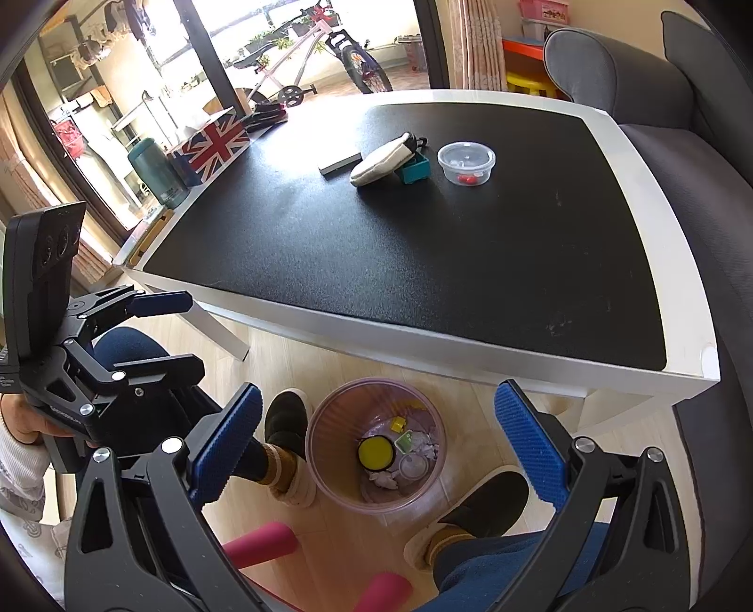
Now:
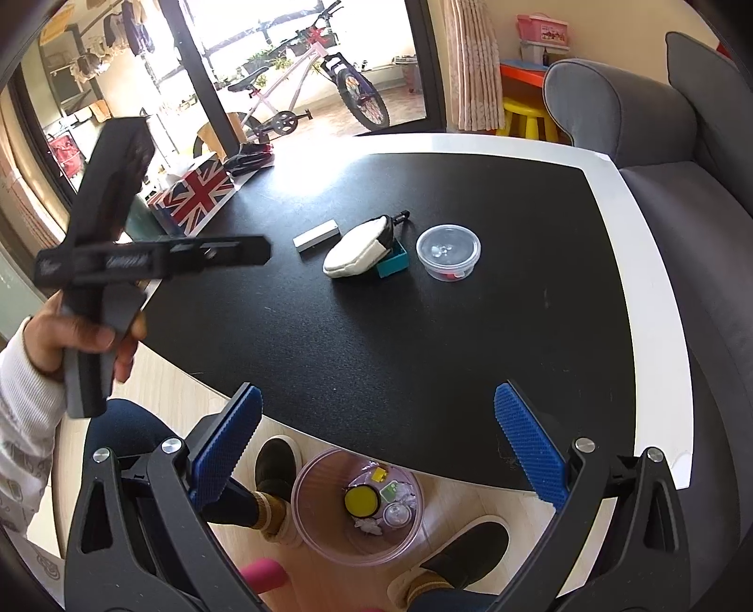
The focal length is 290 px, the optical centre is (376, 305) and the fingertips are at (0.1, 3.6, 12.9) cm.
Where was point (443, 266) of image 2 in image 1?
[464, 168]
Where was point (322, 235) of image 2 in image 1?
[344, 159]
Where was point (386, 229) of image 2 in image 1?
[410, 138]
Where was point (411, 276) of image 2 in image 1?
[432, 182]
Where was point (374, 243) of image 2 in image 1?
[401, 146]
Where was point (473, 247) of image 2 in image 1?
[488, 156]
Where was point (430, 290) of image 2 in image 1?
[450, 194]
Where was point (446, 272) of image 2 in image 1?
[466, 174]
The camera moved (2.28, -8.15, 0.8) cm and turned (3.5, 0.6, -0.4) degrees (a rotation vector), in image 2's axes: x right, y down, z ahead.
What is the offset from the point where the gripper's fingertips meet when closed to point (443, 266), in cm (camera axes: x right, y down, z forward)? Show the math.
In image 1: (464, 168)
Lens distortion: too large to triangulate
Depth ~ 24.8 cm
Right of the camera ~ 5.9 cm
Down from the camera ~ -3.4 cm
From the fingertips = (right, down, depth) - fingertips = (5.9, -3.4, 24.8) - (0.1, 3.6, 12.9) = (5.8, -7.0, 11.9) cm
Between the fingers? no
